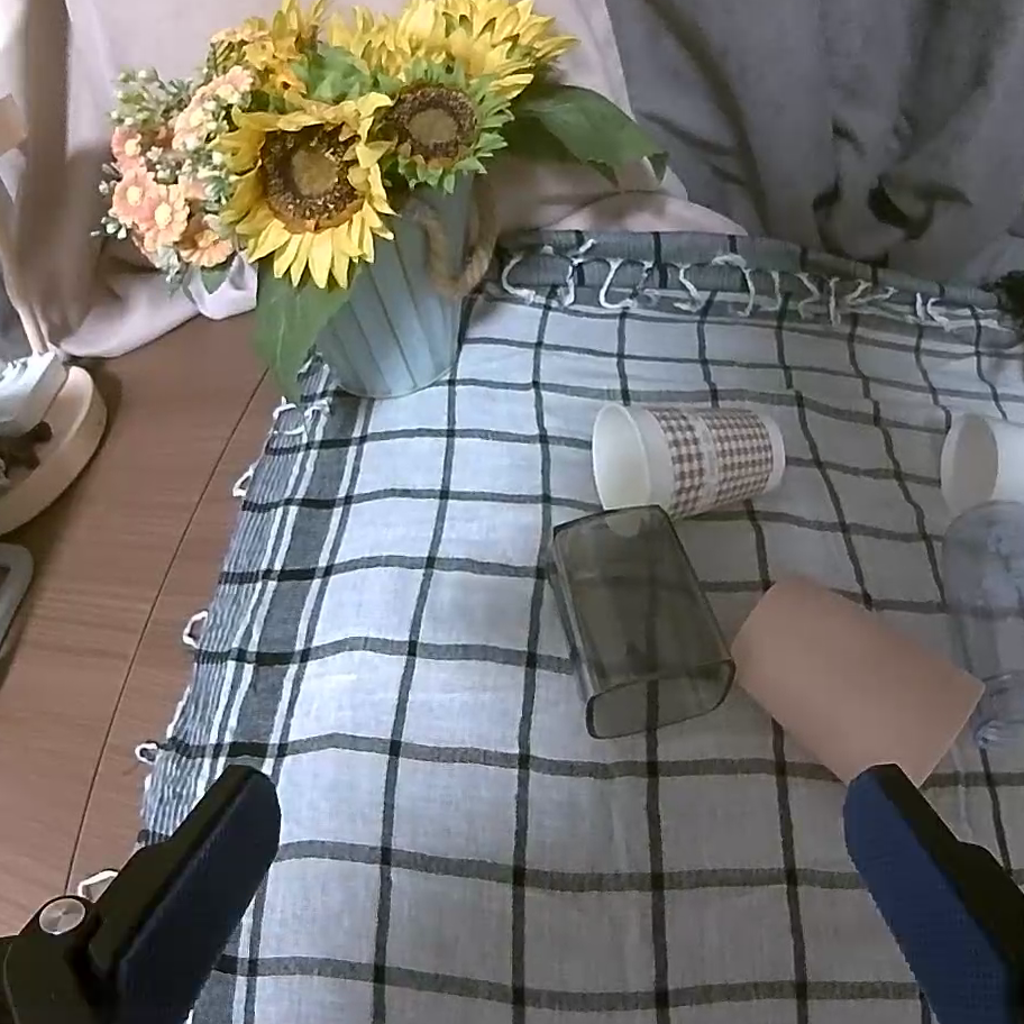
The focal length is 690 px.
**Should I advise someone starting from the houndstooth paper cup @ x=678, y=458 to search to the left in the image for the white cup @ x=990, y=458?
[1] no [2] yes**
1

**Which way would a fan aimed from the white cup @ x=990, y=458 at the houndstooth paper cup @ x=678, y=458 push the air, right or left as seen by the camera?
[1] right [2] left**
2

